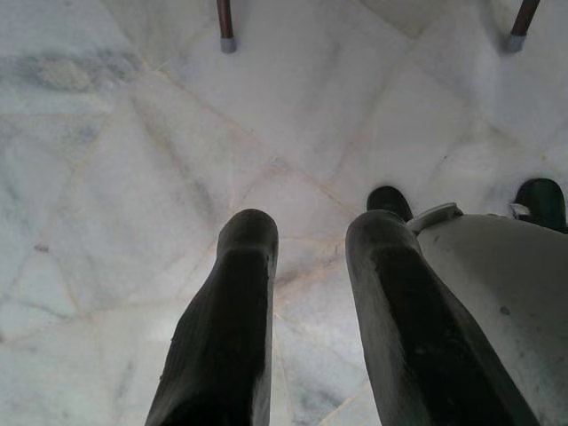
If you stretched a string from the floor at (116, 151) straight to point (152, 130), how long would it be?
A: 16.8 cm
B: 36.2 cm
C: 7.8 cm
D: 3.6 cm
=> C
If you stretched a string from point (19, 193) straight to point (171, 82), how long would it be?
A: 10.3 cm
B: 19.6 cm
C: 5.4 cm
D: 37.3 cm
=> D
If you stretched a string from point (70, 288) straight to point (138, 97), how long would it be?
A: 75.4 cm
B: 19.9 cm
C: 38.8 cm
D: 146.7 cm
=> C
If you stretched a string from point (39, 313) straight to point (323, 308), how long would it be?
A: 18.7 cm
B: 32.3 cm
C: 55.8 cm
D: 10.8 cm
=> C
From the camera, how far is the floor at (116, 151)?
A: 128.2 cm
B: 33.1 cm
C: 252.5 cm
D: 65.1 cm
=> D
Distance of point (138, 97) from the lens?
A: 63.6 cm
B: 126.6 cm
C: 502.8 cm
D: 252.3 cm
=> A
